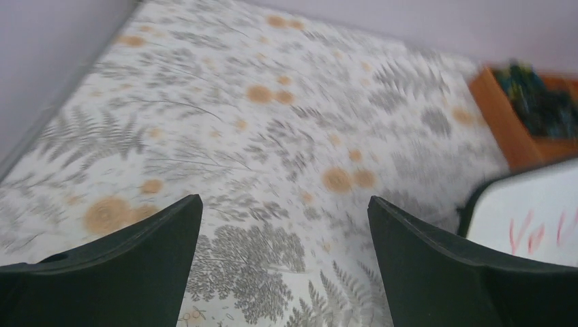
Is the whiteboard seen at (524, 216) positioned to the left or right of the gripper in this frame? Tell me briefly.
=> Going by the photo, right.
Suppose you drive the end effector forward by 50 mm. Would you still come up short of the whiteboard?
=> No.
